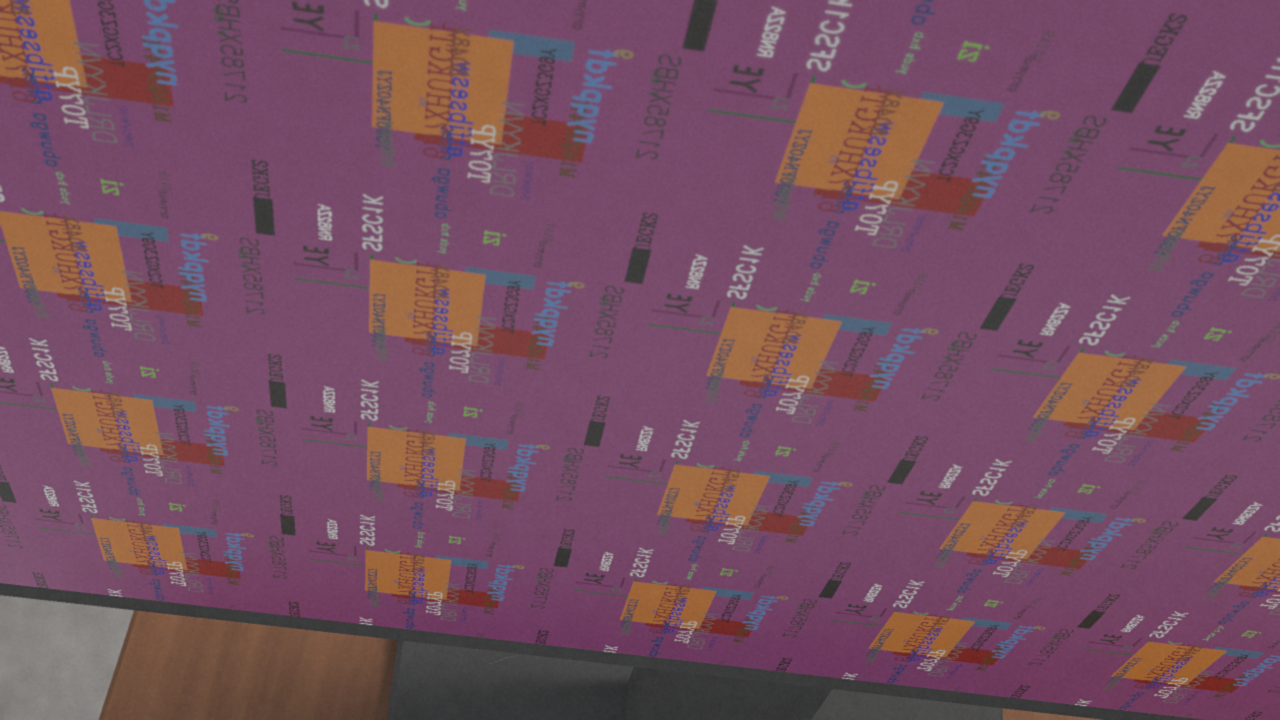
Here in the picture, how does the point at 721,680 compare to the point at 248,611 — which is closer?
the point at 248,611

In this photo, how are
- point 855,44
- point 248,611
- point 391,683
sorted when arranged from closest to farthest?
point 855,44 < point 248,611 < point 391,683

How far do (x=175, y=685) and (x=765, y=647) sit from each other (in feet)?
0.761

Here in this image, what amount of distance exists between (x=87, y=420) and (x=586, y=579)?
135 mm

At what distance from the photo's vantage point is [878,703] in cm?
64.2

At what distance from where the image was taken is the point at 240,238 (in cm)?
33.7

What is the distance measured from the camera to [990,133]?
11.60 inches

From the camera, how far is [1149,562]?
43.6cm

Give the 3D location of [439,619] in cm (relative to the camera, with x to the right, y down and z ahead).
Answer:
(-5.6, 7.3, 50.0)

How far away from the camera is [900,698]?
64.5cm

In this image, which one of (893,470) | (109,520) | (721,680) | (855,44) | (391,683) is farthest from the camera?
(391,683)

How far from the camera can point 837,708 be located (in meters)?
0.639

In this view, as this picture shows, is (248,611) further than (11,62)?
Yes

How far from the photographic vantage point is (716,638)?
49.8 cm

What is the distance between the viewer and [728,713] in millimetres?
582

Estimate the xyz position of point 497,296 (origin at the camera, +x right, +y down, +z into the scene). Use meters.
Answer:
(-0.028, -0.012, 0.349)

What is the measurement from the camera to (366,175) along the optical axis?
0.317 meters

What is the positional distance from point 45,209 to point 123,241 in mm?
16

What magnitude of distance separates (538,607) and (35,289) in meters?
0.179

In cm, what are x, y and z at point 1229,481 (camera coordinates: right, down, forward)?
(13.1, 2.7, 39.6)

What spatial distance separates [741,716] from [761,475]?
197mm

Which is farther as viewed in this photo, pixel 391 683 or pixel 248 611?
pixel 391 683

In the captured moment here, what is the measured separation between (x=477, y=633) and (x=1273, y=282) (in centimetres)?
25.9
